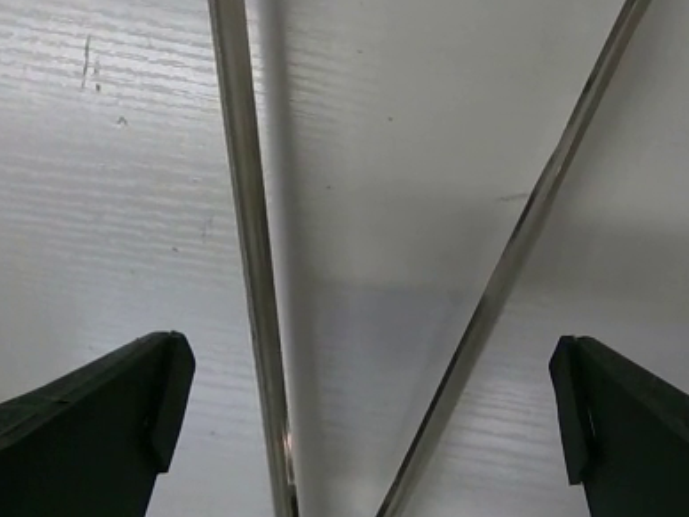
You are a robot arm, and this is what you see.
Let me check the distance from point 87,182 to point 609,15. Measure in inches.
5.8 inches
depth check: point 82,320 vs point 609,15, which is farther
point 82,320
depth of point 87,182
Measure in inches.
7.9 inches
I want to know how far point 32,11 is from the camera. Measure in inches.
7.6 inches
